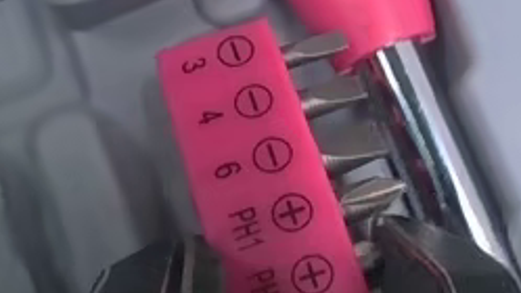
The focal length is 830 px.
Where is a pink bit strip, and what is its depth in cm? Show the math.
Pixel: (245, 141)
Endpoints: (206, 237), (333, 196)
Size in pixels = sqrt((333 - 206)^2 + (237 - 196)^2) = 133 px
Real size: about 1.6 cm
Distance = focal length * real size / size in pixels = 830 * 1.6 / 133 = 10.0 cm
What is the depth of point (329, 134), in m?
0.107
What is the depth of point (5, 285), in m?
0.107
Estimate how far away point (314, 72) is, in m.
0.111
